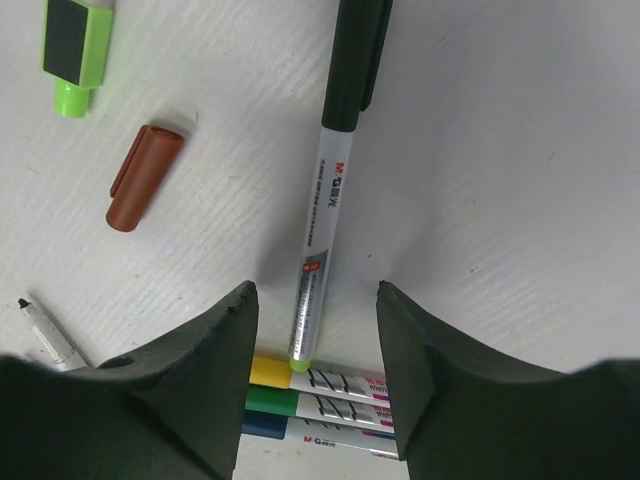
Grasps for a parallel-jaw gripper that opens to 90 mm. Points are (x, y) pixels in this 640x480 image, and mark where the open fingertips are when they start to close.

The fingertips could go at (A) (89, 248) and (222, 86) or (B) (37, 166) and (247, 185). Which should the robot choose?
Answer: A

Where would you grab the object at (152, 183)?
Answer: [[106, 241], [196, 96]]

